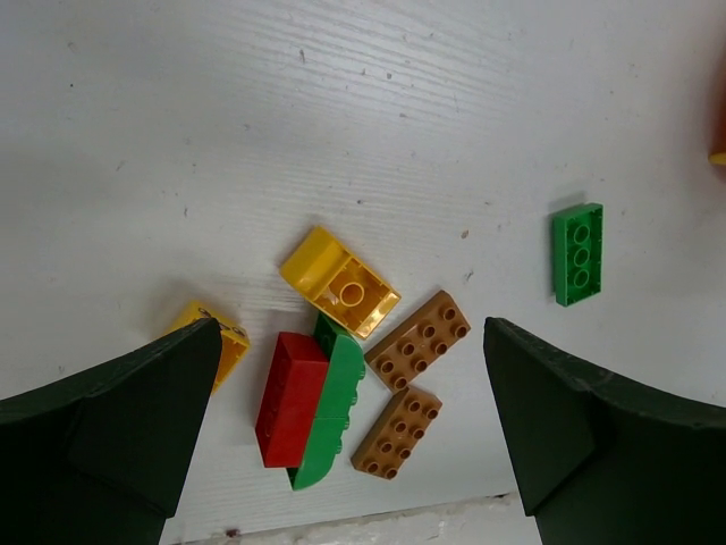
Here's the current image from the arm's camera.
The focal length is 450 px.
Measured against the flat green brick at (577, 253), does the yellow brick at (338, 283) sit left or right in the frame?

left

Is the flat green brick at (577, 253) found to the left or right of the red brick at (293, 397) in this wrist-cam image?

right

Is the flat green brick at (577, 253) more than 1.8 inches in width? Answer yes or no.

no

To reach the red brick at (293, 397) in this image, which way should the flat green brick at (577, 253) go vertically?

down

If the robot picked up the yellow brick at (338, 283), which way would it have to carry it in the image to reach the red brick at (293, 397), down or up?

down

